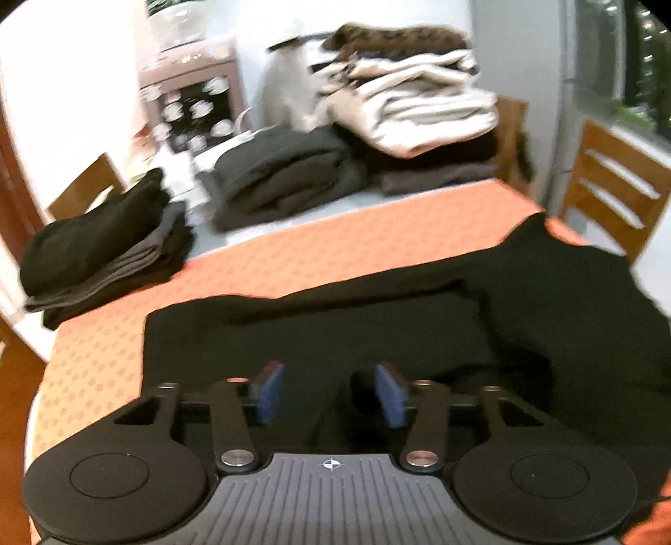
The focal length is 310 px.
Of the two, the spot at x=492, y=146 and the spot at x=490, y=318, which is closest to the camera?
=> the spot at x=490, y=318
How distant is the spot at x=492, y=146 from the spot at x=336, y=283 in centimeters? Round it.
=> 42cm
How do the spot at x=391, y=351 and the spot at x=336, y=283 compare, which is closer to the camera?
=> the spot at x=391, y=351
